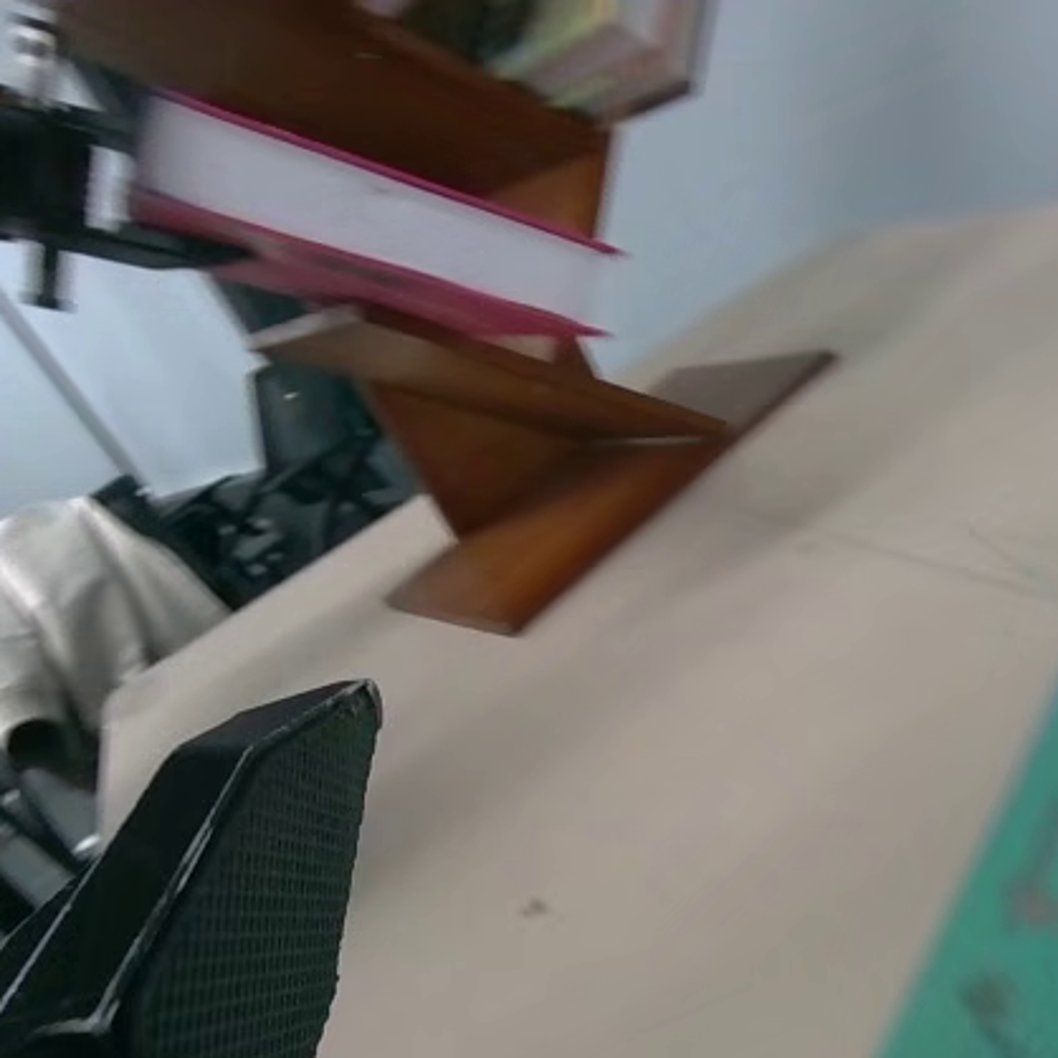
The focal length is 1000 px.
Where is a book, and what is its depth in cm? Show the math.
Position in the image: (337, 229)
Edges: (136, 163), (594, 320)
Size in pixels = √((594 − 136)² + (320 − 163)²) = 484 px
Actual size ≈ 18.7 cm
Distance = focal length × actual size ÷ size in pixels = 1000 × 18.7 ÷ 484 = 38.6 cm
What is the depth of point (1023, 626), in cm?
33.9
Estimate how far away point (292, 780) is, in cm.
7.9
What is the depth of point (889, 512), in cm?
44.4
